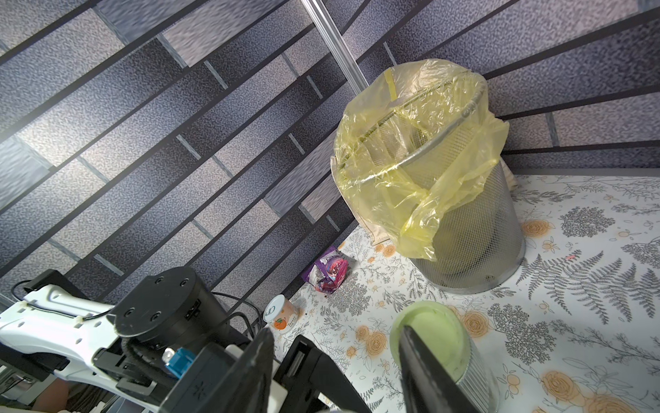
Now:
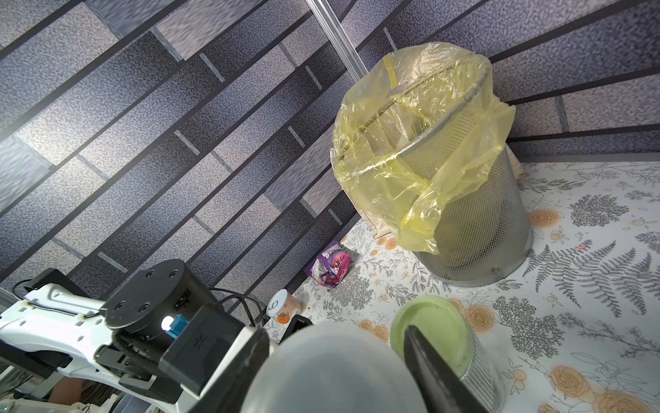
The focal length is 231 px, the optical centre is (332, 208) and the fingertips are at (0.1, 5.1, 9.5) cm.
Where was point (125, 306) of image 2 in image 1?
[135, 313]
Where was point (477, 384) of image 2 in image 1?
[474, 388]
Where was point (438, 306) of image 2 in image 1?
[436, 312]
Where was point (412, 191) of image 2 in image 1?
[412, 200]
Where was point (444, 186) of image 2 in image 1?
[443, 196]
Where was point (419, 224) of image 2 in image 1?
[418, 232]
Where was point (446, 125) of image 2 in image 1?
[444, 138]
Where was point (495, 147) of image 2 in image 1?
[491, 160]
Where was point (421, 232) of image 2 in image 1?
[420, 240]
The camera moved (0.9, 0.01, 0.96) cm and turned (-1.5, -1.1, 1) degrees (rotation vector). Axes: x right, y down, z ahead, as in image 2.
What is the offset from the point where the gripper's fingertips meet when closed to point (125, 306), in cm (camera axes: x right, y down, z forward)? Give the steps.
Same point in image 1: (135, 313)
Lens distortion: small
Without the rotation = (135, 313) rotated by (1.5, 1.1, -1) degrees = (146, 307)
Parallax in x = 146 − 125 = 21 px
Pixels from centre = 146 − 332 = -186 px
Depth = (focal length × move right − pixels from centre × move ahead) / parallax = (231 × 0.9 − (-186) × 0.96) / 21 = (207.9 − (-178.56)) / 21 = 386.46 / 21 = 18.4 cm
Right of the camera ≈ -16.6 cm
Down from the camera ≈ 7.3 cm
Offset = (right, down, depth) − fingertips = (-16.6, 7.3, 18.4) − (0.1, 5.1, 9.5) = (-16.7, 2.2, 8.9) cm
Would the fingertips close on that exact spot? no
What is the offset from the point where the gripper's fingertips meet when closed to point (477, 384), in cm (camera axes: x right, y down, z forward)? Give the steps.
Same point in image 1: (474, 388)
Lens distortion: small
Without the rotation = (474, 388) rotated by (1.5, 1.1, -1) degrees = (480, 378)
Parallax in y = 378 − 384 = -6 px, too small to triangulate
Estimated depth ≈ 21.9 cm
Right of the camera ≈ 13.7 cm
Down from the camera ≈ 15.6 cm
Offset = (right, down, depth) − fingertips = (13.7, 15.6, 21.9) − (0.1, 5.1, 9.5) = (13.6, 10.5, 12.4) cm
Would the fingertips close on that exact spot? no
